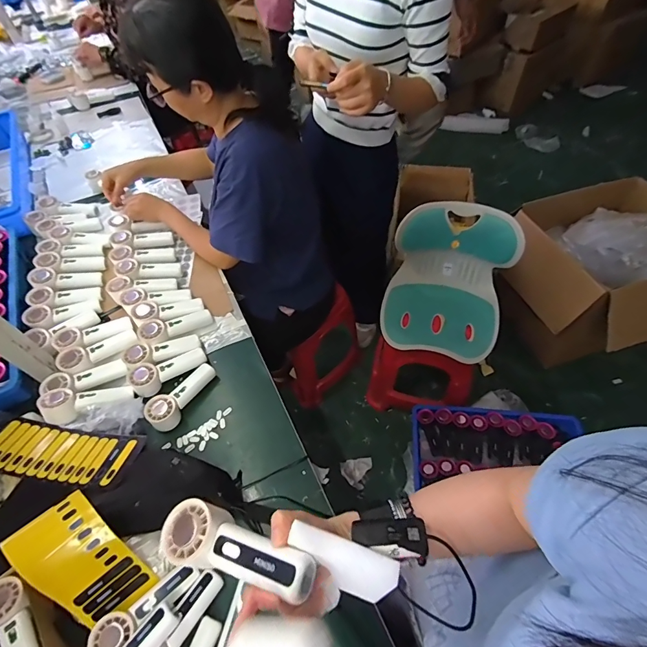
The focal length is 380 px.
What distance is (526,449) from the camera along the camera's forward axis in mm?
1228

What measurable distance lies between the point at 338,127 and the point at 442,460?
1.03 metres

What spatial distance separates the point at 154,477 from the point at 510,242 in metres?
0.98

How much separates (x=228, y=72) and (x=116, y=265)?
510mm

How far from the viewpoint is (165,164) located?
1.13 metres

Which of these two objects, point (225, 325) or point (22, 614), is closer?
point (22, 614)

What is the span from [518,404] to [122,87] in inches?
82.98

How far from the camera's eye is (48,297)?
0.91 meters

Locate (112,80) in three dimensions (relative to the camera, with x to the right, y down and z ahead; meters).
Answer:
(-0.925, -1.064, 1.672)

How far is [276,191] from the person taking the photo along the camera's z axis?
33.72 inches

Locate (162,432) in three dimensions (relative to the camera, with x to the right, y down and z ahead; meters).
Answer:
(-0.318, 0.215, 0.752)

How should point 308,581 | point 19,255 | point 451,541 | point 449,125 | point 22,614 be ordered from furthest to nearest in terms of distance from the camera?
point 449,125 → point 19,255 → point 22,614 → point 451,541 → point 308,581

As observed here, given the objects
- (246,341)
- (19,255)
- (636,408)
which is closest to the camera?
(246,341)

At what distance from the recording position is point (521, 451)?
1227 mm

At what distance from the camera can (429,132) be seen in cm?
180.0

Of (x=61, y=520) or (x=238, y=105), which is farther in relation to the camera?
(x=238, y=105)

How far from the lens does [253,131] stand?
2.694ft

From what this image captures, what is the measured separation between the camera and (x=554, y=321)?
131.0 centimetres

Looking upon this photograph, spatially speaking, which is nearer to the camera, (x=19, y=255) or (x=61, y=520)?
(x=61, y=520)

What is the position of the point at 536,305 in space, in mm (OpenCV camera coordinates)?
(748, -65, 1339)

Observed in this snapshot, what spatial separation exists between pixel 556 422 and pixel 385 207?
912mm

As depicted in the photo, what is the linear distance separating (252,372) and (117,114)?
1.32 meters

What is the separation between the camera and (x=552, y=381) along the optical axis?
1566 millimetres
